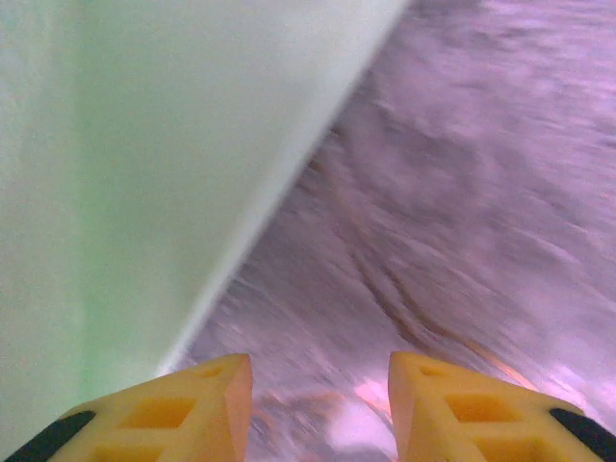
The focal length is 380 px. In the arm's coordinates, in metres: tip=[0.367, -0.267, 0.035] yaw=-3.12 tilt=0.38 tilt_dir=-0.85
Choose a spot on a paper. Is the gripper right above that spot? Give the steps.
Paper: pixel (124, 173)
Going straight down, the gripper lands at: (332, 344)
Error right in the picture ~ -0.062 m
Error up in the picture ~ 0.049 m
Picture right, in the arm's axes = (cos(yaw), sin(yaw)) = (cos(-3.12), sin(-3.12)) = (-1.000, -0.022)
Picture up, in the arm's axes = (-sin(yaw), cos(yaw)) = (0.022, -1.000)
Move = error right * picture right + error up * picture up = -0.062 * (-1.000, -0.022) + 0.049 * (0.022, -1.000) = (0.063, -0.048) m
New position = tip + move = (0.367, -0.267) + (0.063, -0.048) = (0.430, -0.315) m
Distance to move = sqrt(0.063**2 + (-0.048)**2) = 0.079 m
Lined up (within 0.02 m)? 0.079 >= 0.02, so no
